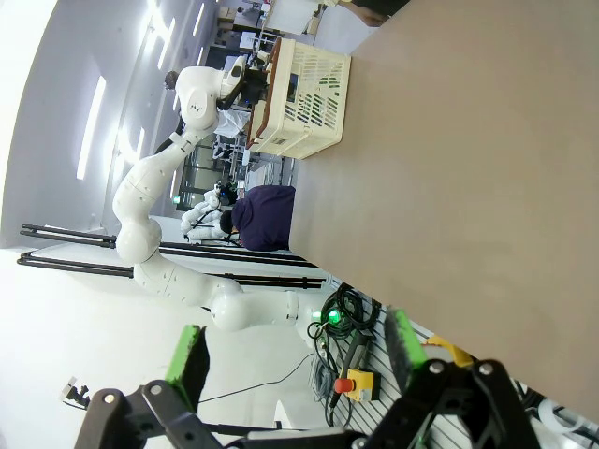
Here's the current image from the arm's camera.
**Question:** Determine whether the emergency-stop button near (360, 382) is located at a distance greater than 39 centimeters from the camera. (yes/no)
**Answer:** Yes.

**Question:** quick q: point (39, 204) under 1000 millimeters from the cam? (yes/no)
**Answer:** No.

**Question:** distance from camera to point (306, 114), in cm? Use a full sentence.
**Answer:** The camera sees point (306, 114) at a depth of 80.0 centimeters.

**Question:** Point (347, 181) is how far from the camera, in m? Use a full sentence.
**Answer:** Point (347, 181) sits 0.778 meters from the camera.

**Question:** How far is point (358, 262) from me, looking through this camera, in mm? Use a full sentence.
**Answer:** The distance from the camera to point (358, 262) is 673 millimeters.

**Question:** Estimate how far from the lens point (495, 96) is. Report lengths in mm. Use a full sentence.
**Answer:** Seen from the camera, point (495, 96) lies at a depth of 345 millimeters.

